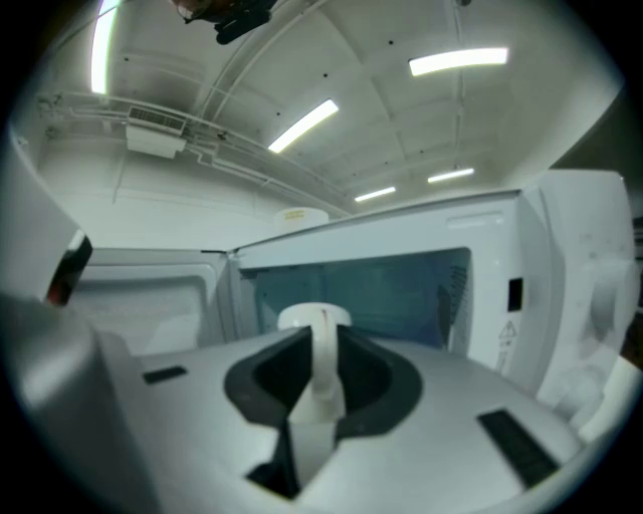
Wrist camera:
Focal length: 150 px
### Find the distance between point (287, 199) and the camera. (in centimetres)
approx. 387.0 centimetres

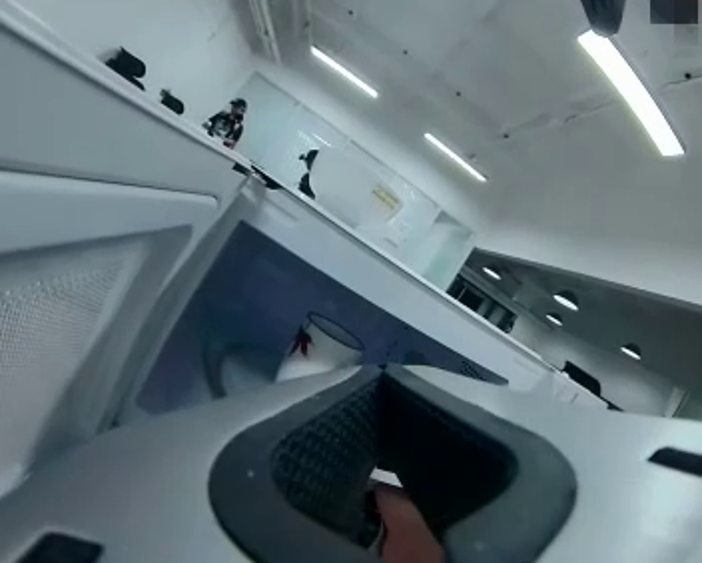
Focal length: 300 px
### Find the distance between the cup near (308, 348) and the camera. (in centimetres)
approx. 32.1 centimetres

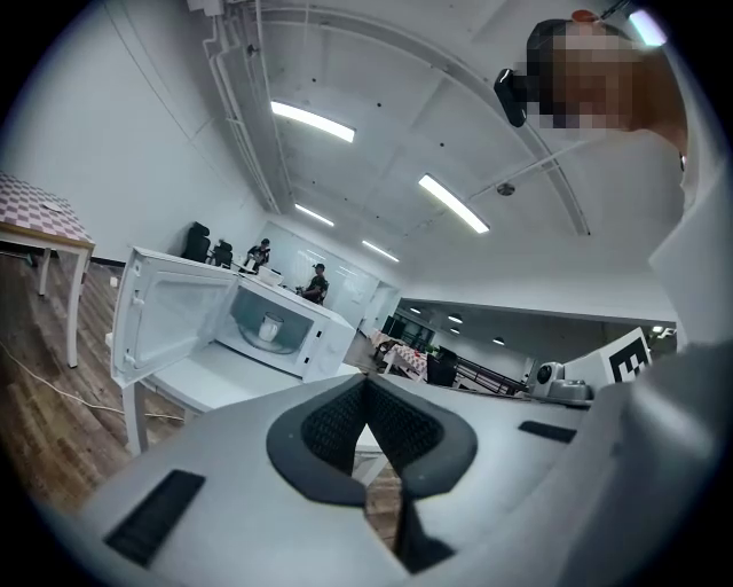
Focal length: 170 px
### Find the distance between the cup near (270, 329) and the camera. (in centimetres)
approx. 58.0 centimetres

